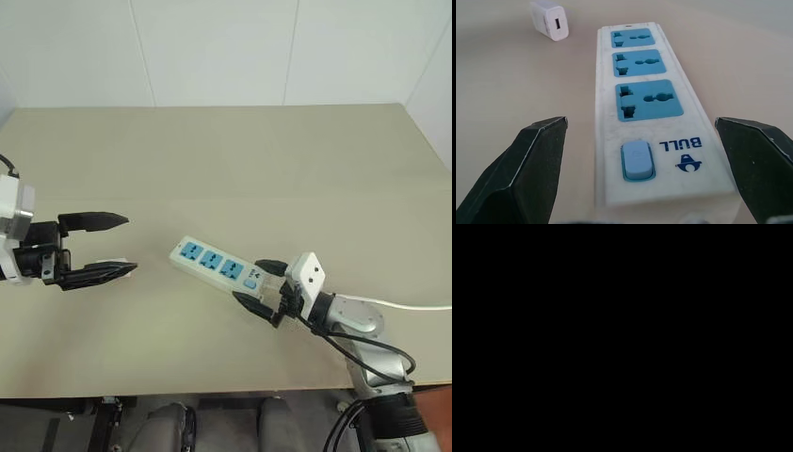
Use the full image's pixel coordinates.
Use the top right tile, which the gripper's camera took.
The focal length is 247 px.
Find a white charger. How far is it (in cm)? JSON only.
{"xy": [550, 20], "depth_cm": 26.9}
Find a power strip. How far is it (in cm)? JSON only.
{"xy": [644, 111], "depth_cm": 12.5}
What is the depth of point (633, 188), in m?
0.09
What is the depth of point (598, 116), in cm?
12.4
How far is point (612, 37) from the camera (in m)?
0.20
